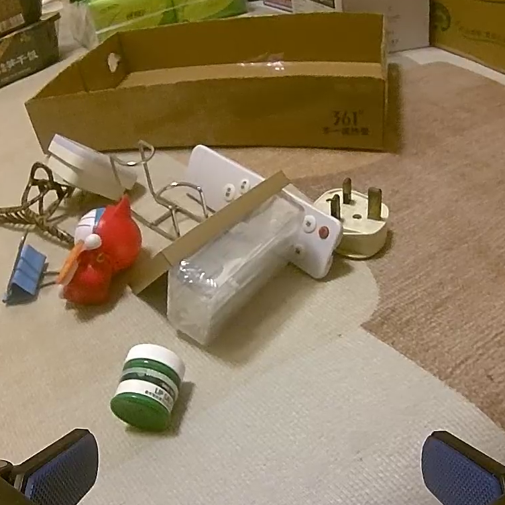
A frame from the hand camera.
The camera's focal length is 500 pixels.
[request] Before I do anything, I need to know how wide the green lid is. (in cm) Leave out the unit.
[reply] 3.1
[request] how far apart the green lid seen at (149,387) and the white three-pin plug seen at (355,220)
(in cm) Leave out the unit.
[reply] 16.5
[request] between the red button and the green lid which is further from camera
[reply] red button
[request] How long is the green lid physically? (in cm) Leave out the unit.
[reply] 4.3
